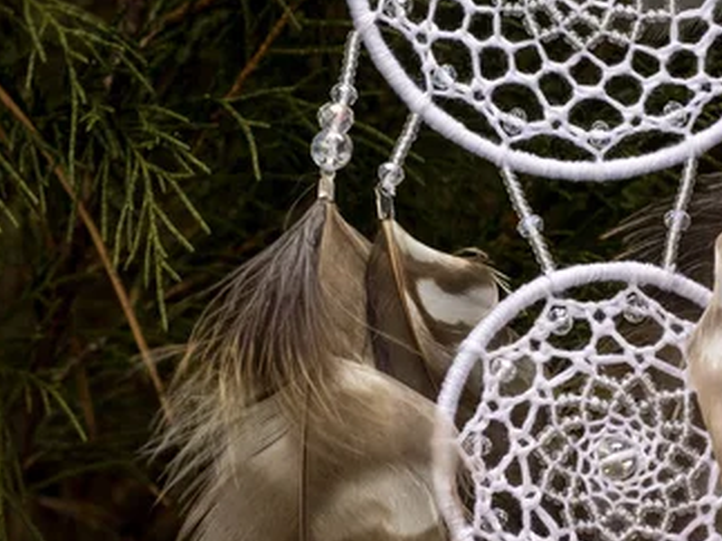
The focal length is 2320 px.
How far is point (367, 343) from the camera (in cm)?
55.6
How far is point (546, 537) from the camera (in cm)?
55.3
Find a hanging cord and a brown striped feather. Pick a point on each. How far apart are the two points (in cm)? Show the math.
Hanging cord: at (338, 121), depth ≈ 54.5 cm
Brown striped feather: at (305, 506), depth ≈ 55.0 cm
Gap across the image ≈ 9.1 cm
Depth gap = 55.0 − 54.5 = 0.5 cm
Straight-line distance = √(gap across the image² + depth gap²) = √(9.1² + 0.5²) = 9.1 cm
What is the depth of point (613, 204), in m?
0.639
